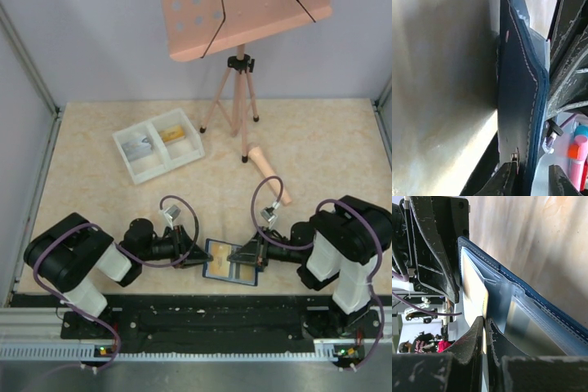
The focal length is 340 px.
Q: Is point (430, 164) further back in the scene than point (397, 40)?
A: yes
Q: If you measured straight from point (571, 158) to point (423, 16) with a ruler, what would you get? Answer in centimeters.
A: 72.1 centimeters
Q: the depth at point (430, 187)? Answer in centimeters.
A: 19.4 centimeters
Q: i need the depth for point (437, 62)
Answer in centimeters.
A: 18.4 centimeters
